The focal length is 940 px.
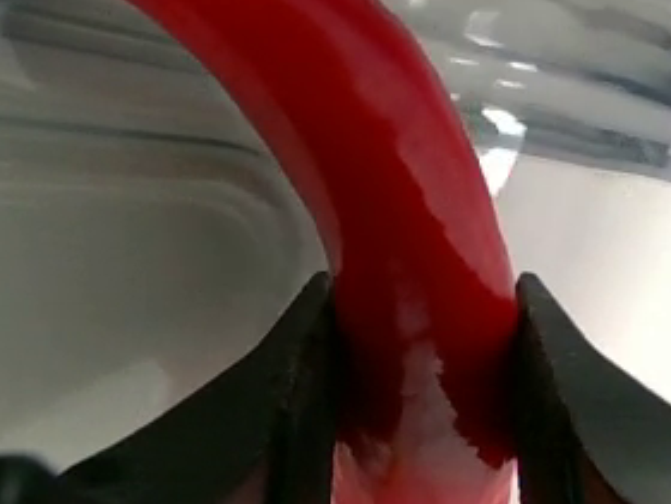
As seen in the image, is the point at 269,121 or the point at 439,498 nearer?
the point at 269,121

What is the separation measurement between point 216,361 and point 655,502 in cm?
10.0

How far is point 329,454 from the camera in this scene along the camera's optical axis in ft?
0.40

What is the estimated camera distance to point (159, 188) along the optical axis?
13.4cm

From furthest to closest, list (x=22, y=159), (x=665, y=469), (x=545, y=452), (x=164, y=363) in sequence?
(x=164, y=363) → (x=22, y=159) → (x=545, y=452) → (x=665, y=469)

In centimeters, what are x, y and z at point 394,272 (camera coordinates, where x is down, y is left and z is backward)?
(0.2, -0.7, -11.7)

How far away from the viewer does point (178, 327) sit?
0.15 m

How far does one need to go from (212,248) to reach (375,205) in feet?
0.13

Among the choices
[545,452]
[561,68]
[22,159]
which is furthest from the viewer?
[561,68]

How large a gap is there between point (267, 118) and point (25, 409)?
56 mm

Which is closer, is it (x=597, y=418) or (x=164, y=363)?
(x=597, y=418)

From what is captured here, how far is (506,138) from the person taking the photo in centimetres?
18.9

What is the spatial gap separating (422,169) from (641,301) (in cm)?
15.8

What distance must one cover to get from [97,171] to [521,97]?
0.344 ft

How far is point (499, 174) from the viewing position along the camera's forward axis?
0.19 meters

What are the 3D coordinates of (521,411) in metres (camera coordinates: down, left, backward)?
(0.021, -0.024, -0.122)

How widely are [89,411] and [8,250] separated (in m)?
0.03

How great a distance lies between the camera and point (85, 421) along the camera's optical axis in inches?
5.56

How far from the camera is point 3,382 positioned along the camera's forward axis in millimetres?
130

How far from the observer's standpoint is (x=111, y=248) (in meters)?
0.13

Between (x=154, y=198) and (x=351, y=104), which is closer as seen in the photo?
(x=351, y=104)

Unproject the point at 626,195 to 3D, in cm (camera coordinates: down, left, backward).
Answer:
(-1.4, -7.1, -22.3)

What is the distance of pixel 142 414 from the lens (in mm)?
148
